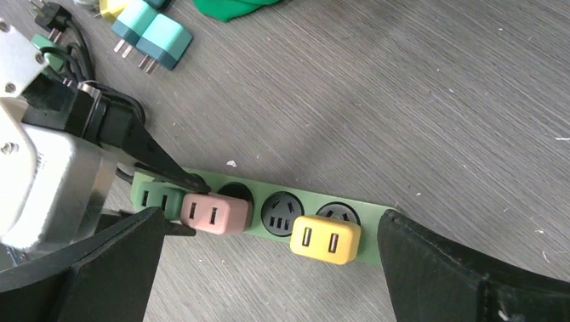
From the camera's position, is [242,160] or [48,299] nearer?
[48,299]

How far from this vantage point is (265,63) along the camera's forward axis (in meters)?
0.368

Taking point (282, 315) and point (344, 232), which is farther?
point (282, 315)

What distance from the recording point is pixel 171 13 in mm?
420

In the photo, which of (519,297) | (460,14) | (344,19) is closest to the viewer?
(519,297)

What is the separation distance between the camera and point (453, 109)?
305mm

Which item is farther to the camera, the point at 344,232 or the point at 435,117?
the point at 435,117

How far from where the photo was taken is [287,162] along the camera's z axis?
1.109 feet

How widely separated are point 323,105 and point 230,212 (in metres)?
0.136

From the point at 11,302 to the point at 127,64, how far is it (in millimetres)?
409

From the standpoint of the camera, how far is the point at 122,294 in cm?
10.7

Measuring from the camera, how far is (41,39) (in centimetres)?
44.1

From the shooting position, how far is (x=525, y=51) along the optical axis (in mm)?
298

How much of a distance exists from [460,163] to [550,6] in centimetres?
14.5

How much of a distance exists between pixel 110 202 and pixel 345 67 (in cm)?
28.0

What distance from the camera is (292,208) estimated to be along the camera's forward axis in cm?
29.5

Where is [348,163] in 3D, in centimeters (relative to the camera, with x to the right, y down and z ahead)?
(5.5, 0.2, 32.1)

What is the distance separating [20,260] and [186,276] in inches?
8.49

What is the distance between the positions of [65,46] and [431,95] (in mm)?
425

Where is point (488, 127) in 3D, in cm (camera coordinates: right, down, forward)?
(16.1, -2.6, 29.4)

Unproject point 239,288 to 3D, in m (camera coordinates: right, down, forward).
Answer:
(-0.041, 0.115, 0.326)

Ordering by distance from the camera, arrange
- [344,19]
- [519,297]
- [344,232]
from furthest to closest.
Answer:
[344,19], [344,232], [519,297]

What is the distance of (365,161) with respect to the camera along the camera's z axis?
0.317 meters
